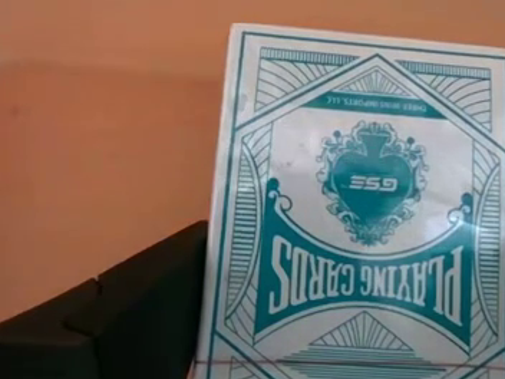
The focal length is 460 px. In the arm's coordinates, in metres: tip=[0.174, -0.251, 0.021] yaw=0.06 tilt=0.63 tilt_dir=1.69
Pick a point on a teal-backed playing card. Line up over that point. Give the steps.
Teal-backed playing card: at (375, 220)
Going straight down, the gripper lands at: (357, 237)
Gap right in the image: about 0.003 m
Gap up in the image: about 0.002 m
Image right, in the arm's axes = (cos(yaw), sin(yaw)) = (cos(0.06), sin(0.06)) = (0.998, 0.060)
Image up, in the arm's axes = (-sin(yaw), cos(yaw)) = (-0.060, 0.998)
Move = gap right * image right + gap up * image up = 0.003 * (0.998, 0.060) + 0.002 * (-0.060, 0.998) = (0.003, 0.002) m
Target = tip + move = (0.174, -0.251) + (0.003, 0.002) = (0.177, -0.249) m
Length of the move = sqrt(0.003^2 + 0.002^2) = 0.004 m
Lined up already (within 0.02 m)? 0.004 < 0.02, so yes
